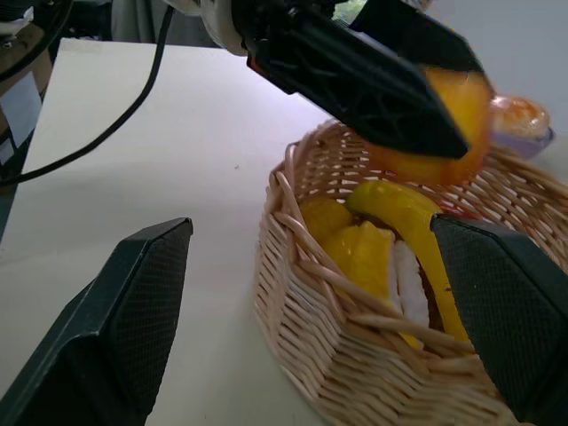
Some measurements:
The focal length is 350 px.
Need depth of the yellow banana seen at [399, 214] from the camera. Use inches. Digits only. 9.1
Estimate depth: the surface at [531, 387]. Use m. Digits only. 0.064
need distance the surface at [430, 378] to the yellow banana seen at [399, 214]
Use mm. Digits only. 121
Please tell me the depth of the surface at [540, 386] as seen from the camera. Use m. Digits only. 0.062
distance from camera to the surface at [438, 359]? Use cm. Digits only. 12.6
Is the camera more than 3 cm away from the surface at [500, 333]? Yes
